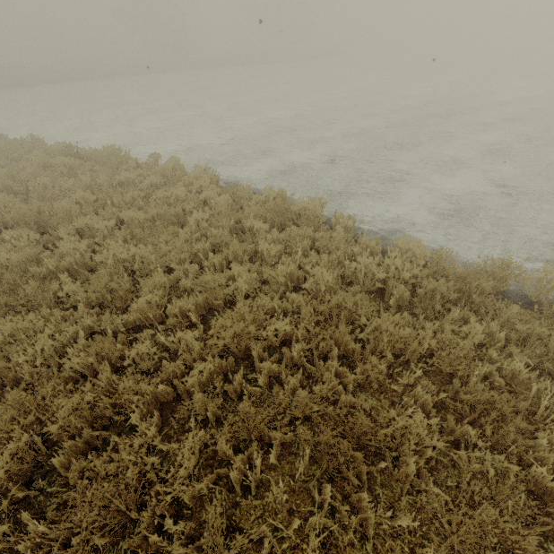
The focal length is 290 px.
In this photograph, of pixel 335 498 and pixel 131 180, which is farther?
pixel 131 180

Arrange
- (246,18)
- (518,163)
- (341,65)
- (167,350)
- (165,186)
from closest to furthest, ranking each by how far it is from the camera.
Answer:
(167,350) < (165,186) < (518,163) < (341,65) < (246,18)

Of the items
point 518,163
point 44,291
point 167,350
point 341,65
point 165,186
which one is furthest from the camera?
point 341,65

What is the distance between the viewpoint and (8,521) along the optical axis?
9.06 ft

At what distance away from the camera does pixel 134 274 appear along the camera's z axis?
558 cm

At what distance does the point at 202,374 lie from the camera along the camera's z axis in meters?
3.52

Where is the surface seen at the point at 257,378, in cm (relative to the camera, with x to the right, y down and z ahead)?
(-25, 132, 373)

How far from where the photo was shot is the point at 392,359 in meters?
3.61

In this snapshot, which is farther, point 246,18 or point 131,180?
point 246,18

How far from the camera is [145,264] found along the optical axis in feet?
17.7

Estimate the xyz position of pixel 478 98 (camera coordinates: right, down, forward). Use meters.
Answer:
(11.62, -10.33, 16.63)

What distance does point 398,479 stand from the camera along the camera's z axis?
284 centimetres

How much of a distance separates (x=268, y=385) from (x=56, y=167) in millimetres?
10403

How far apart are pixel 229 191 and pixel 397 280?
4694 mm

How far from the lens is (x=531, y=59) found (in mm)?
30701

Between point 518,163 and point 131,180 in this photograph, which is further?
point 518,163

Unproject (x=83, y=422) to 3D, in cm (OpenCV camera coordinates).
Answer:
(-221, 166, 326)

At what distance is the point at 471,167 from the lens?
906 cm

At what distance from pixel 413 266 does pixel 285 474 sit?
372 cm

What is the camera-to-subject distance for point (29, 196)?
7992 mm

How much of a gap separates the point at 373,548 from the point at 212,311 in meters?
3.43
